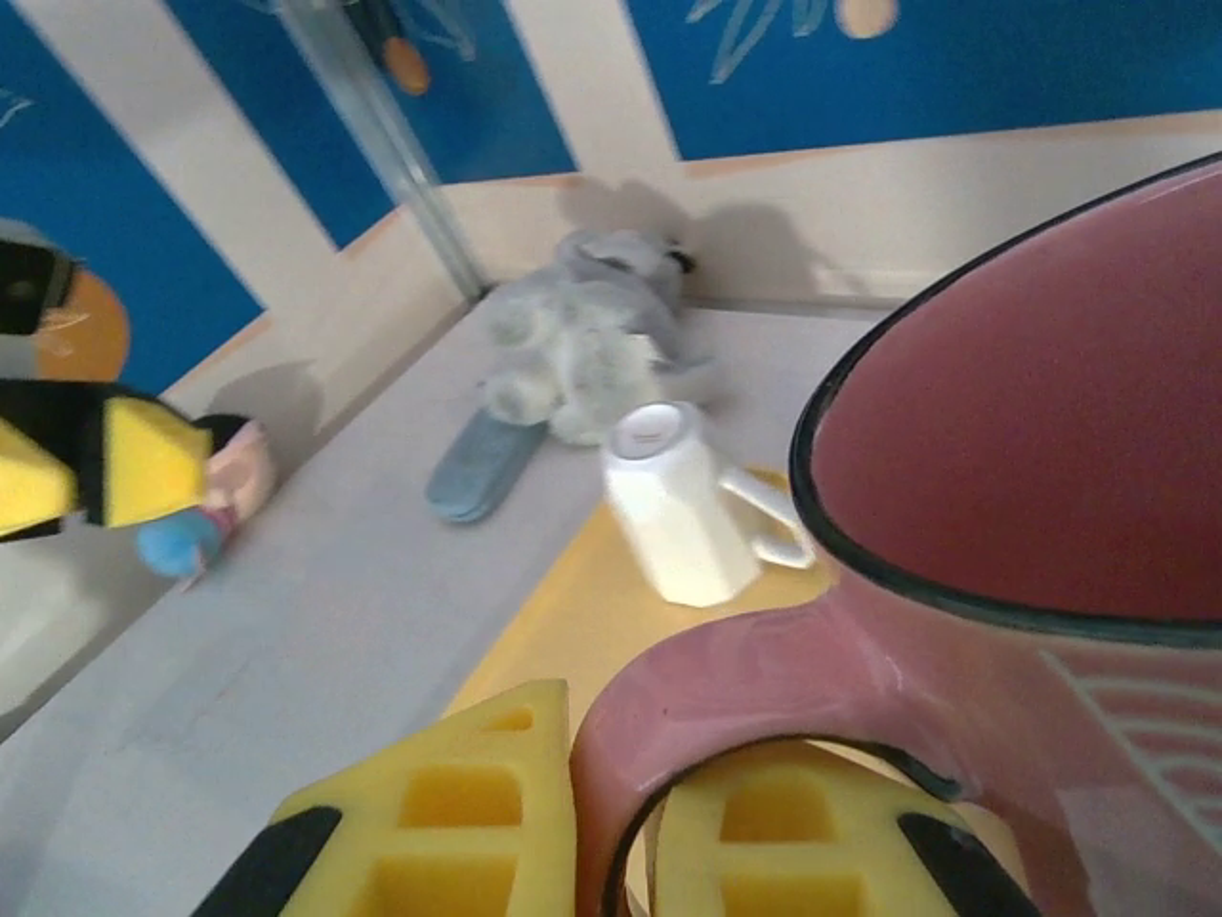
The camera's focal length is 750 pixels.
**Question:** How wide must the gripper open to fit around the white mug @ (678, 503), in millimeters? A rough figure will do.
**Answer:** The white mug @ (678, 503): about 79 mm.

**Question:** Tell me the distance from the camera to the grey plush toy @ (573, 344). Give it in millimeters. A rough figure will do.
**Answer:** Roughly 560 mm.

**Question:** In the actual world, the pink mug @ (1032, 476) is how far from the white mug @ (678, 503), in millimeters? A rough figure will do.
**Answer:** approx 294 mm

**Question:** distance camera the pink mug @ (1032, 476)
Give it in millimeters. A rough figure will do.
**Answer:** 113 mm, roughly.

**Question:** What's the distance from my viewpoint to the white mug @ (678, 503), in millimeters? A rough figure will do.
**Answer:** Estimated at 405 mm.

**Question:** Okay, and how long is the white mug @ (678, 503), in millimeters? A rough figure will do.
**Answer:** About 124 mm.

